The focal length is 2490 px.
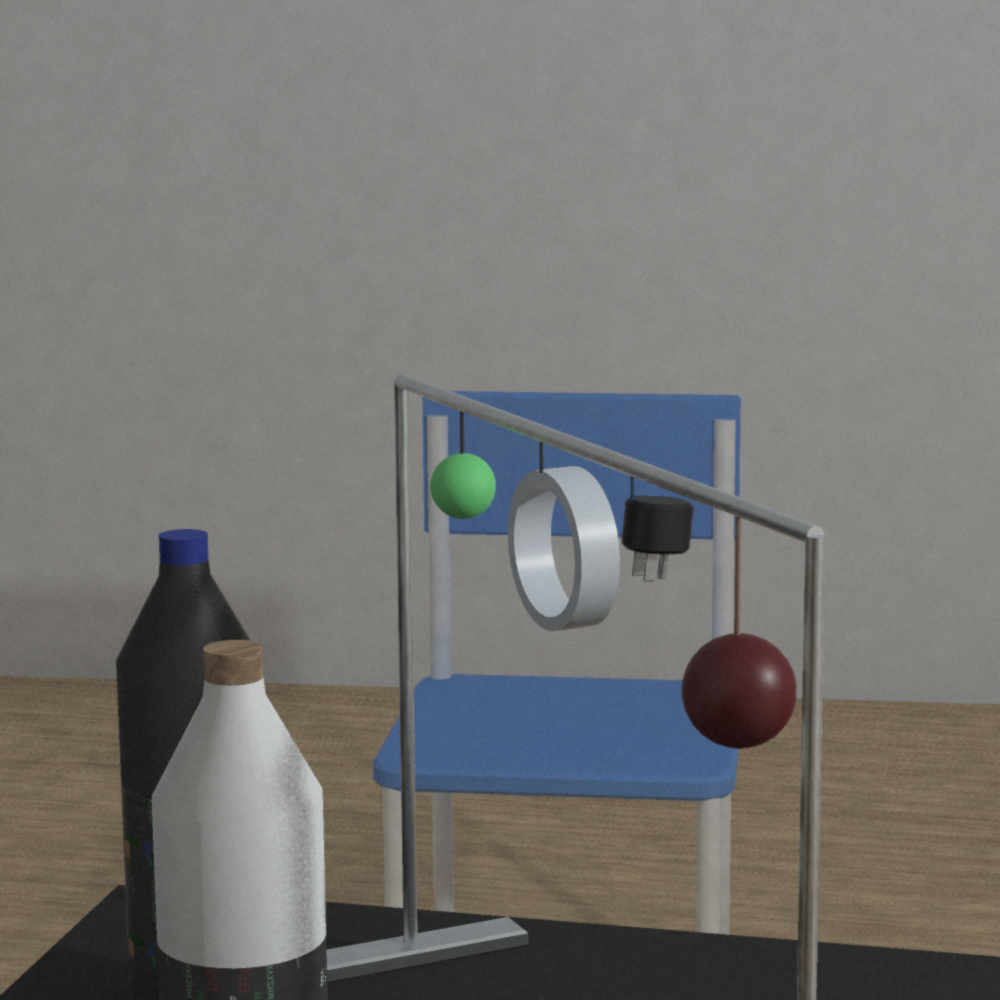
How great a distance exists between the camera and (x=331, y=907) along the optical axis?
176.2 centimetres

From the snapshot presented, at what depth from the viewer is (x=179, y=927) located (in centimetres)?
126.7

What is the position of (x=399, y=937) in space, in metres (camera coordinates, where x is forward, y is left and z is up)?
(1.675, 0.068, -0.294)

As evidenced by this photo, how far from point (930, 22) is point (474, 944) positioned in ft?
10.581

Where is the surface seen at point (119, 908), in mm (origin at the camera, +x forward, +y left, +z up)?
(1764, 269, -289)

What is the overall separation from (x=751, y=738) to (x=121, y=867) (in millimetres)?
2899

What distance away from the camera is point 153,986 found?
1.550 meters

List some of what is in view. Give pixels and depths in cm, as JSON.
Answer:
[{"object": "ball", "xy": [739, 690], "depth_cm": 120.0}, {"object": "plug", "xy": [656, 532], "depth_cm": 130.3}]

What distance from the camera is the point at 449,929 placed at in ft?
5.540

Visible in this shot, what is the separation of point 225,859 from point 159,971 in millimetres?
88

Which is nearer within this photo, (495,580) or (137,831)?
(137,831)

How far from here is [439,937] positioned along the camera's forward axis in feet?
5.495

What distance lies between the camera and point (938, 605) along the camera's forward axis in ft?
15.712

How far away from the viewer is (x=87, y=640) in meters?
5.024

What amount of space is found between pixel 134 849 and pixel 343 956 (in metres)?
0.182

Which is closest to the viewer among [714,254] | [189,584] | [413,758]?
[189,584]

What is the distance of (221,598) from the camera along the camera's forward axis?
1531mm

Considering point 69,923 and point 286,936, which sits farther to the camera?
point 69,923
